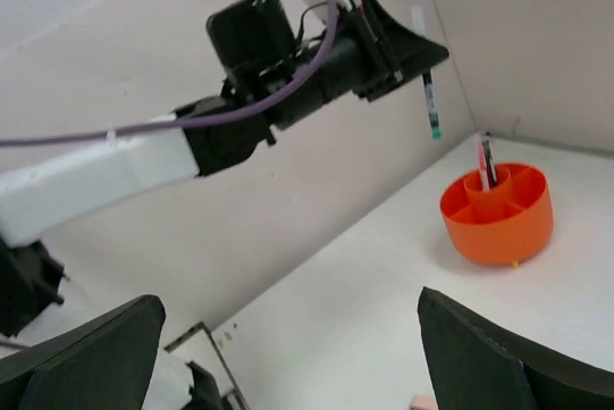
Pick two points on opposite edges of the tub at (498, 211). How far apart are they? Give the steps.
True size ≈ 14.0 cm
Edges: (445, 224), (551, 207)
Apparent size = √((551 − 445)² + (224 − 207)²) = 107 px
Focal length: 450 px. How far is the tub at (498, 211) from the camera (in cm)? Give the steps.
Depth = focal length × true size ÷ apparent size = 450 × 14.0 ÷ 107 = 58.9 cm
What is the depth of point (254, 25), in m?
0.39
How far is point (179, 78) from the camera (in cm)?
73.1
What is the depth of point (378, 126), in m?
0.91
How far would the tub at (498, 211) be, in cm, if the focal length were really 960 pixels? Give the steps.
Depth = focal length × true size ÷ apparent size = 960 × 14.0 ÷ 107 = 125.6 cm
